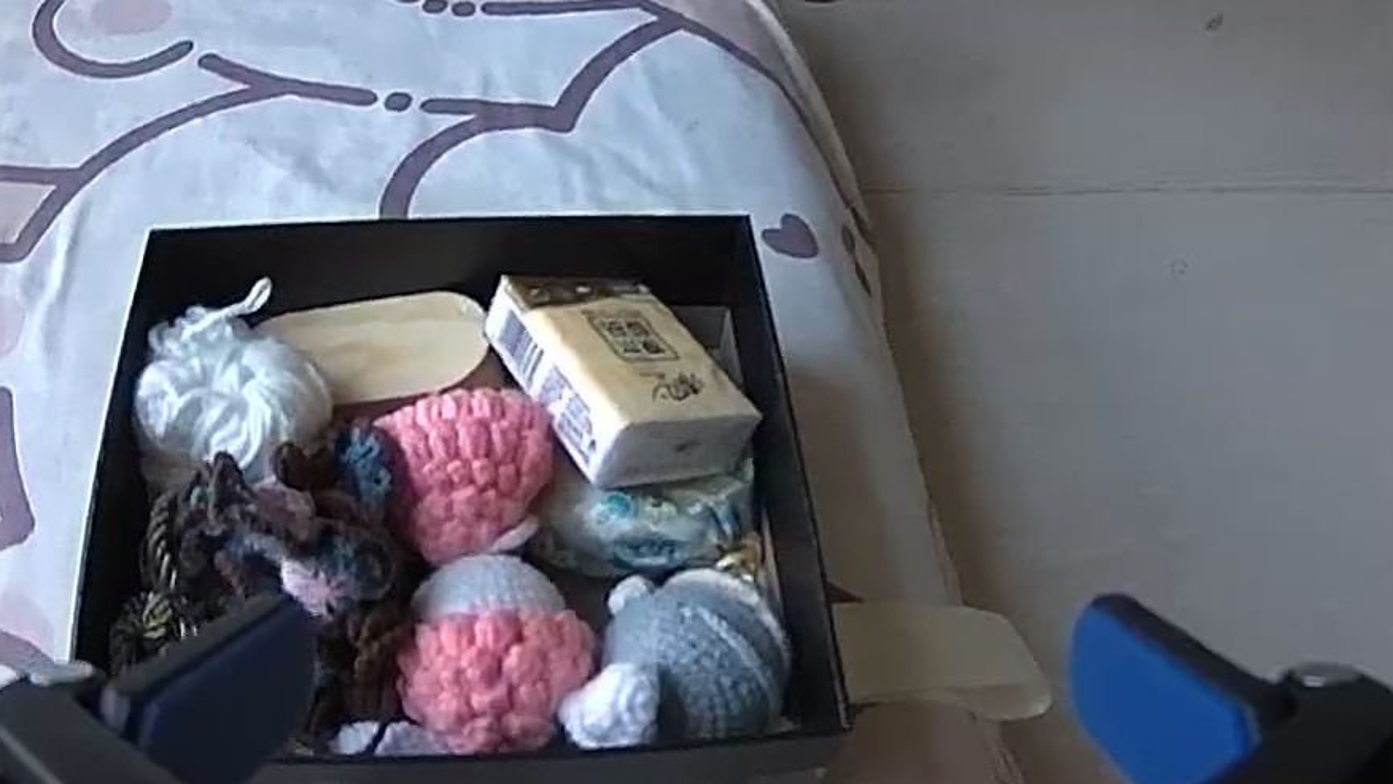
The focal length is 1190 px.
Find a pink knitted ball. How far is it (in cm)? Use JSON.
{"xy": [461, 461], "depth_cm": 32.8}
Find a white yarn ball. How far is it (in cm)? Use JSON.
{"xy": [225, 398], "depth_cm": 32.5}
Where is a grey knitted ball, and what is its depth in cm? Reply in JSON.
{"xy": [703, 643], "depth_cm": 30.6}
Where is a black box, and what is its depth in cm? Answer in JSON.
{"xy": [118, 469], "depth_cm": 30.7}
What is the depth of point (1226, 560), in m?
0.602
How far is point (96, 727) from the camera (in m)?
0.076
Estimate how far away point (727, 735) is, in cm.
30.1
